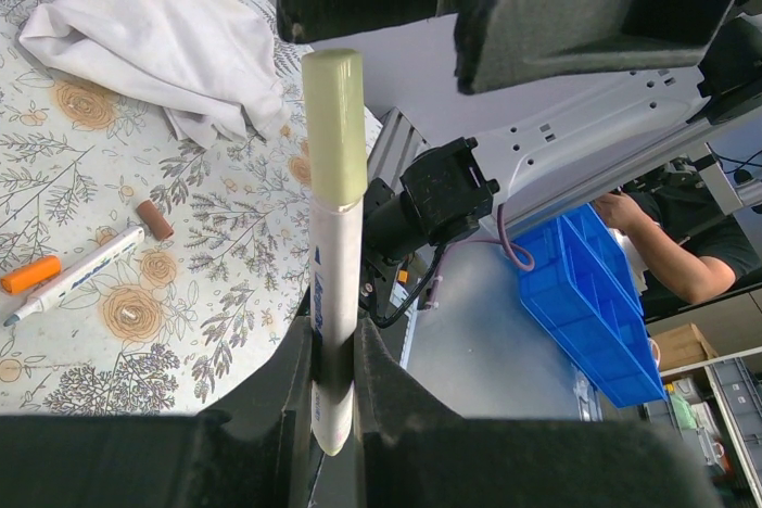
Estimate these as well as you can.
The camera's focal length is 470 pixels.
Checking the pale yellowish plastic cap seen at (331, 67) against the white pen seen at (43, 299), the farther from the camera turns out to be the white pen.
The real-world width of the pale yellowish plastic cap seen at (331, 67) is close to 1 centimeter.
